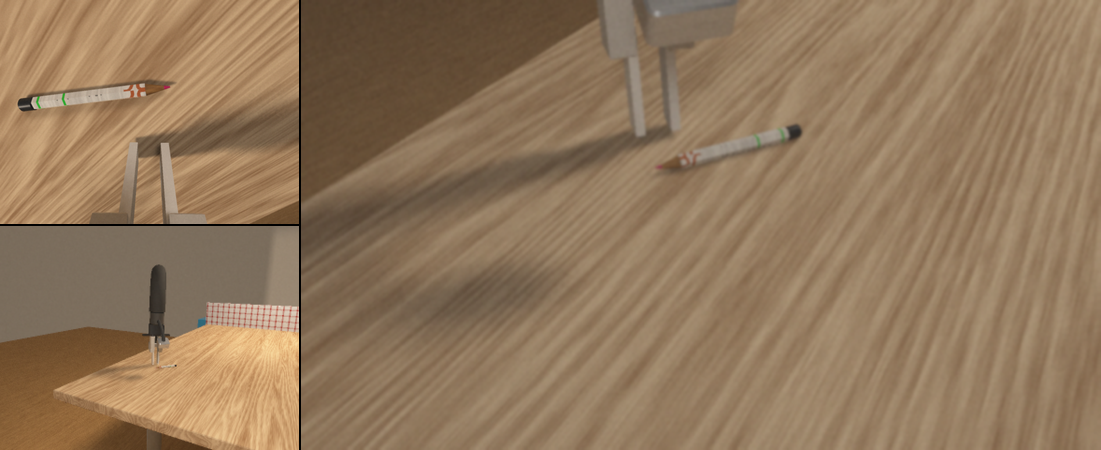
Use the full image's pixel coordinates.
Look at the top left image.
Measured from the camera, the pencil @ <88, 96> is one hundred two millimetres away.
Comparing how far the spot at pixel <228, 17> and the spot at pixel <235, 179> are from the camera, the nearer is the spot at pixel <228, 17>.
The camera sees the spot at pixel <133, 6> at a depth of eighty-six millimetres.
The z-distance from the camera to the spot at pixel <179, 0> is eighty-five millimetres.
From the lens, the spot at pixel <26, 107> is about one hundred four millimetres away.
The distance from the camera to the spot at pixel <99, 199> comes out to one hundred sixty-two millimetres.
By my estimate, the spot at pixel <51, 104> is one hundred four millimetres from the camera.
